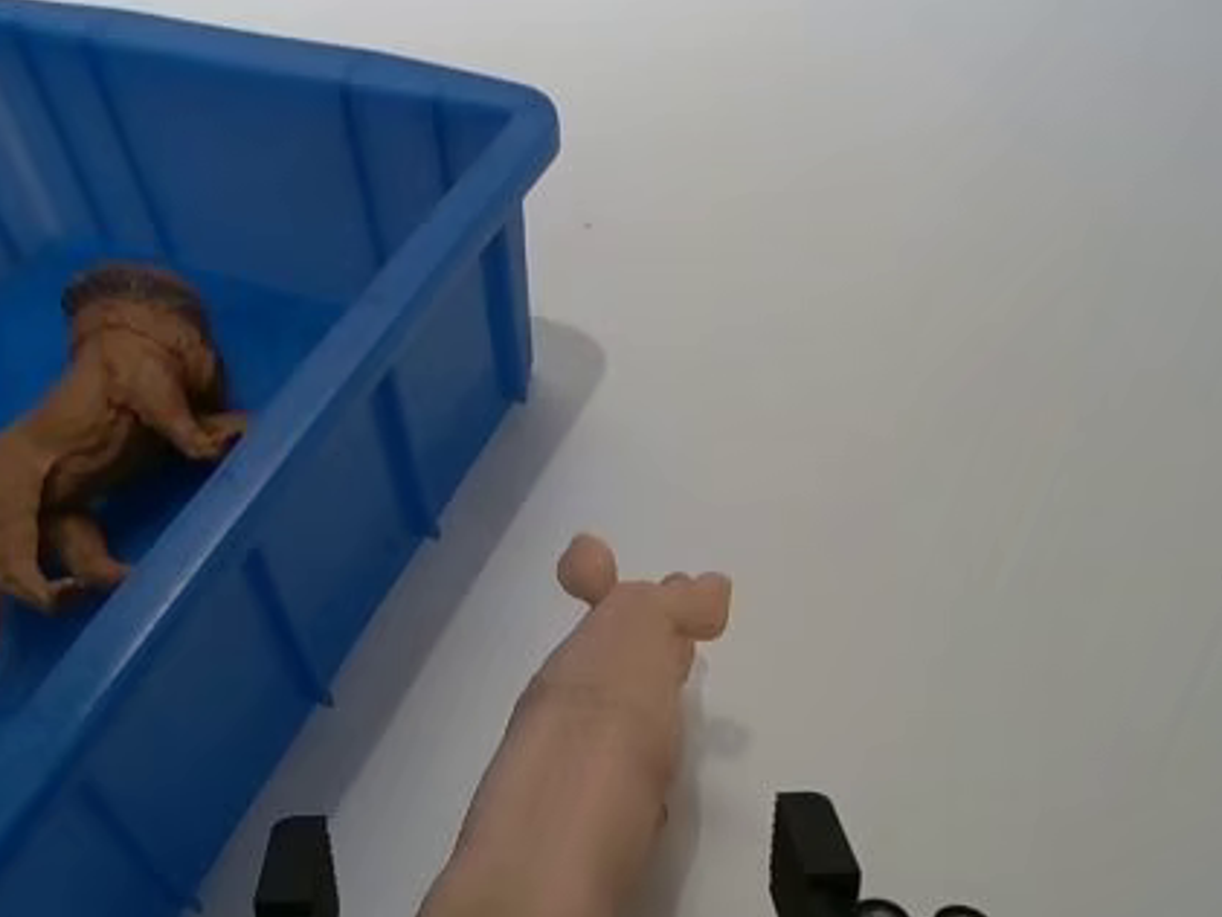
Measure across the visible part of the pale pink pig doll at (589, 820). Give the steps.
True size ~ 3.0 cm
Edge pixels: (477, 790), (659, 840)
Size in the image = sqrt((659 - 477)**2 + (840 - 790)**2) = 189 px
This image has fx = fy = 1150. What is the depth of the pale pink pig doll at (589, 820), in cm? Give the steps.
Distance = focal length * true size / size in the image = 1150 * 3.0 / 189 = 18.3 cm
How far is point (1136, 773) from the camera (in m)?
0.217
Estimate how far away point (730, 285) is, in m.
0.311
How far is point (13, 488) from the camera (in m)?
0.241
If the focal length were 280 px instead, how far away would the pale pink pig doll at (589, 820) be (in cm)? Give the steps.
Distance = focal length * true size / size in the image = 280 * 3.0 / 189 = 4.4 cm
